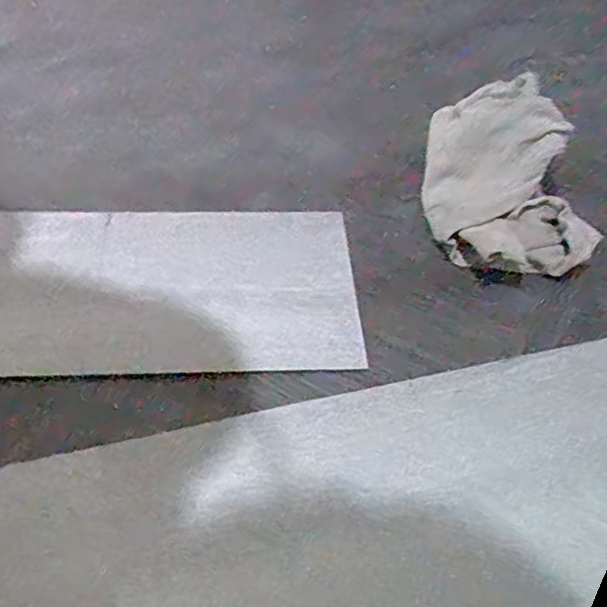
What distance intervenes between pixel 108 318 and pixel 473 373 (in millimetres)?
249

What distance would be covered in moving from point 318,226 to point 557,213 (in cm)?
17.7

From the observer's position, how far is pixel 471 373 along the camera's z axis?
0.433m

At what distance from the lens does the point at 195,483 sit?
377mm

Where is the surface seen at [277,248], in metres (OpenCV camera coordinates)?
(-0.020, -0.042, 0.501)

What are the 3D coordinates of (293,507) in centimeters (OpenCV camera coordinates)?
(-0.6, 11.5, 37.1)

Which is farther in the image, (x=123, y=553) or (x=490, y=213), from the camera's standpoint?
(x=490, y=213)

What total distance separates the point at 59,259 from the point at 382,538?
0.947 ft

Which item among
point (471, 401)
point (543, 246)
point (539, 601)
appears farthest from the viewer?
point (543, 246)

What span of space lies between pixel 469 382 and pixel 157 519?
8.29 inches

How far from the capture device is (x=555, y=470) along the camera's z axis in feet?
1.279

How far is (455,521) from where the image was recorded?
0.375m

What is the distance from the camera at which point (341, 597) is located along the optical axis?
1.133ft

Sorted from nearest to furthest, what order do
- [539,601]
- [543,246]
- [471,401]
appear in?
[539,601] → [471,401] → [543,246]

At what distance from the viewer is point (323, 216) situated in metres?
0.516

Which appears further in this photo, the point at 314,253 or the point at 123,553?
the point at 314,253

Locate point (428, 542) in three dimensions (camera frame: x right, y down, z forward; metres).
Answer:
(0.069, 0.133, 0.366)

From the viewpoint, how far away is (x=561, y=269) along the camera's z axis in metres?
0.486

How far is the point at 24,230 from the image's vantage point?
1.574ft

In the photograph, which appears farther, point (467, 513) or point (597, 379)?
point (597, 379)

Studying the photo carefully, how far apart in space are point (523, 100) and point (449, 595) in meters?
0.356

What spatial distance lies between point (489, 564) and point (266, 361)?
17.7 centimetres

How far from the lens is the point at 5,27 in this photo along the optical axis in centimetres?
77.0
